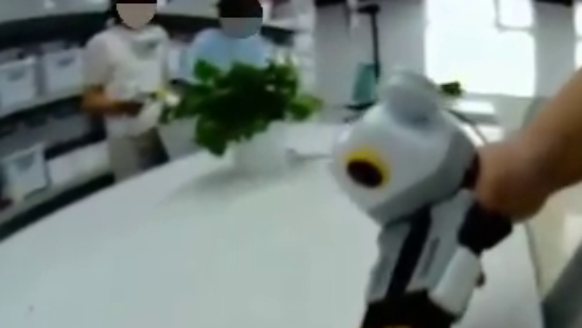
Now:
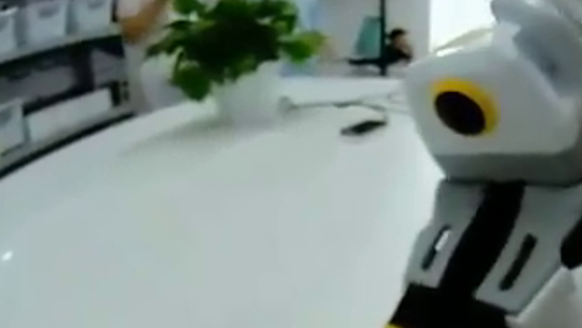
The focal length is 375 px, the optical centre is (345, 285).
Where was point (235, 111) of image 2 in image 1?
[249, 164]
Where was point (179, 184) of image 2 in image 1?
[212, 227]
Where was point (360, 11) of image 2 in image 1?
[355, 58]
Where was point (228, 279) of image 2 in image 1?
[260, 290]
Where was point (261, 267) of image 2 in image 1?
[282, 282]
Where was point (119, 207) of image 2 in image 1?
[166, 245]
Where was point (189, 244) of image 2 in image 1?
[229, 269]
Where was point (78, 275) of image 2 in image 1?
[147, 292]
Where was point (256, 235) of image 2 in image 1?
[277, 262]
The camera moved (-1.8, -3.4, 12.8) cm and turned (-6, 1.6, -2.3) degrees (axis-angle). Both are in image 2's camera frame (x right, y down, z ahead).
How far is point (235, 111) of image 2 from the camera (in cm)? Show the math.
Match in image 1: (249, 164)
Lens distortion: too large to triangulate
Depth ~ 68.7 cm
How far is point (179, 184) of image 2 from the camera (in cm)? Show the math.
Match in image 1: (212, 227)
Lens distortion: too large to triangulate
Depth ~ 41.1 cm
